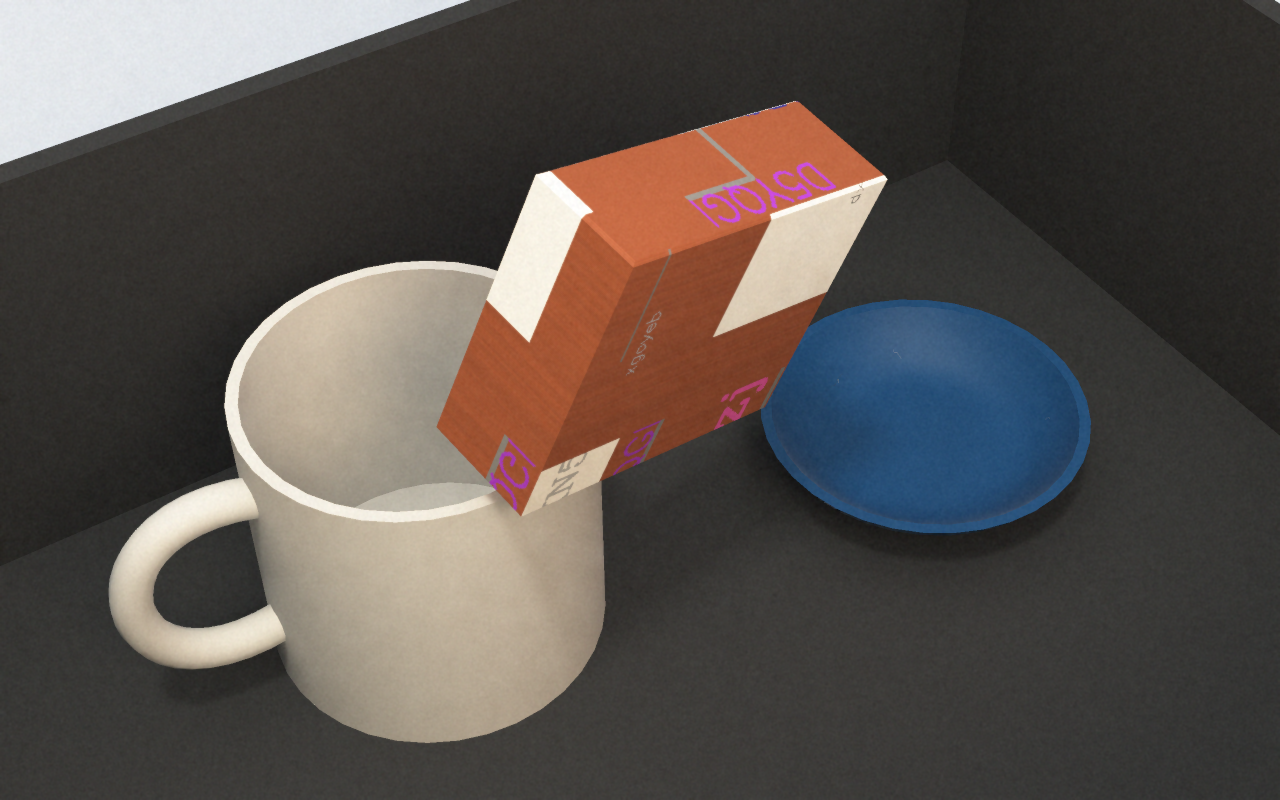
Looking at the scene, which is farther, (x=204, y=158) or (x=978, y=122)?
(x=978, y=122)

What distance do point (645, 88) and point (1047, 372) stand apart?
13.7 centimetres

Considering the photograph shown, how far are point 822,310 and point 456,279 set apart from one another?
14.7cm

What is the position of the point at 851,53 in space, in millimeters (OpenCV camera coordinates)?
(63, -103, 584)

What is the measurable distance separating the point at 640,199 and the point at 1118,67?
0.220m

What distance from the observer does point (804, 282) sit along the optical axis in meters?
0.432

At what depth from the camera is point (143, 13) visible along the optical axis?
712 millimetres

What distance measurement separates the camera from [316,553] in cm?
43.9

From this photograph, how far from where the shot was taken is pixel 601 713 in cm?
48.7

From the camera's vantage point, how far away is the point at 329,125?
0.493 m

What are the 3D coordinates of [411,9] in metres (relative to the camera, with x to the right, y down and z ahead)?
(-0.083, -0.141, 0.712)

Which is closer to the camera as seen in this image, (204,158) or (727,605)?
(204,158)

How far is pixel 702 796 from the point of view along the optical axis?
0.470 metres

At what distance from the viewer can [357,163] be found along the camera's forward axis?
50.6 centimetres

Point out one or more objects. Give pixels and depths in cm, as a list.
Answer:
- bowl [927, 417]: 55.3 cm
- mug [370, 582]: 43.9 cm

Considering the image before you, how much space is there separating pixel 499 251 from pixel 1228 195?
7.89 inches

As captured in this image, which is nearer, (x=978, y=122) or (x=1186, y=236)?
(x=1186, y=236)

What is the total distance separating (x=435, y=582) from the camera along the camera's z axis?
1.441 ft
